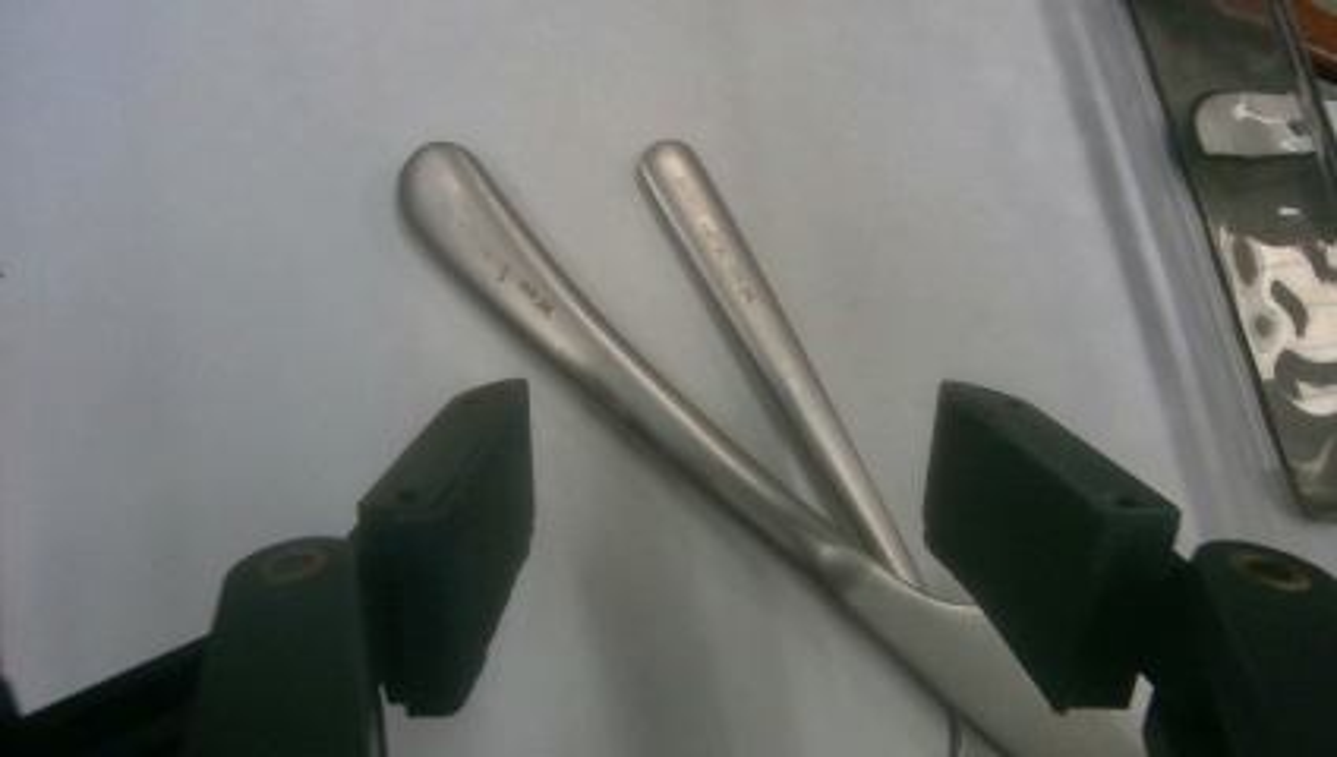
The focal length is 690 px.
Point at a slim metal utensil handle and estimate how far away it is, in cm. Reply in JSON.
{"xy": [688, 200], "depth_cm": 14.2}
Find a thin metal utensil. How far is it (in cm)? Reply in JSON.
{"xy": [941, 635], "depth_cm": 12.8}
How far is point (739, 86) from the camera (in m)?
0.15
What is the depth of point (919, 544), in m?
0.14
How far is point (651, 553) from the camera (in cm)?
13.0
